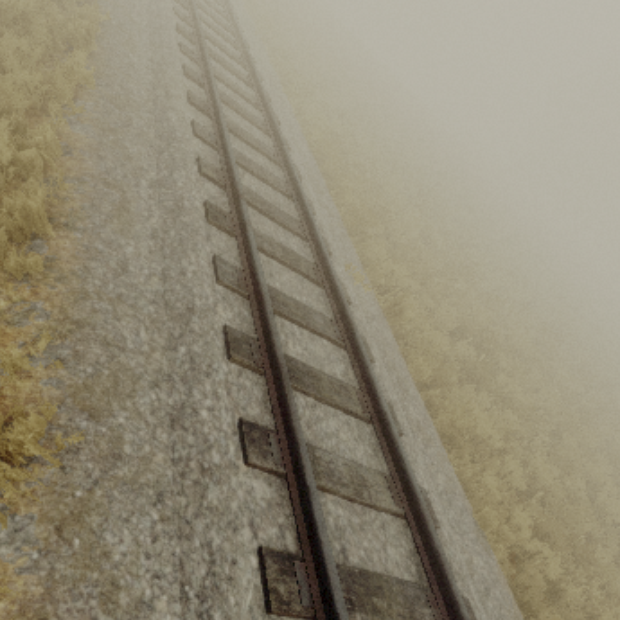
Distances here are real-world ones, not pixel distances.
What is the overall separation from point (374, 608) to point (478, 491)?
4.36 meters

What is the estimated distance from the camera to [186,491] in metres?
3.97

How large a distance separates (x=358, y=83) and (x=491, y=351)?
18285 millimetres

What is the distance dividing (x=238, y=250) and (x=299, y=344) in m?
1.37

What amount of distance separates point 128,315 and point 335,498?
2.38m

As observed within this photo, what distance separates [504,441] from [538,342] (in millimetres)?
8995

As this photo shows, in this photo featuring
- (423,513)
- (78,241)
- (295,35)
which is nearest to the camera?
(78,241)

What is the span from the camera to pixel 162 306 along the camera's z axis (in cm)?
524

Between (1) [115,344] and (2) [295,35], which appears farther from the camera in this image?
(2) [295,35]

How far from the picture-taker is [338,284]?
25.4 feet

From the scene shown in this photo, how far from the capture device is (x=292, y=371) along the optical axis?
19.0 feet

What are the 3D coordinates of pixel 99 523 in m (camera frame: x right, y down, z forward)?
(-1.29, 1.31, 3.35)

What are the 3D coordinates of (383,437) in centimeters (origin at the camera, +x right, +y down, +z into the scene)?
(72, 133, 621)

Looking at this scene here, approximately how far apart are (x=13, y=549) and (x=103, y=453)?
2.72 feet

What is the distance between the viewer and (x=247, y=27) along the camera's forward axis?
692 inches

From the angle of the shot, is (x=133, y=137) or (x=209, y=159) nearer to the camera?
(x=133, y=137)

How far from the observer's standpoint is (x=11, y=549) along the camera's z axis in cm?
300

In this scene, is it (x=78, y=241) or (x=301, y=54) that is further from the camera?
(x=301, y=54)

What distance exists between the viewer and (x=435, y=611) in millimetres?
4953

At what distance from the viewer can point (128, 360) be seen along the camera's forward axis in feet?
14.6

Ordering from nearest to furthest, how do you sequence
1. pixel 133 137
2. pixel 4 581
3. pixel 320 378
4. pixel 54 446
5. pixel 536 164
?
1. pixel 4 581
2. pixel 54 446
3. pixel 320 378
4. pixel 133 137
5. pixel 536 164

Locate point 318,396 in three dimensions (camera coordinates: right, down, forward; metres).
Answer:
(0.05, 0.86, 5.85)
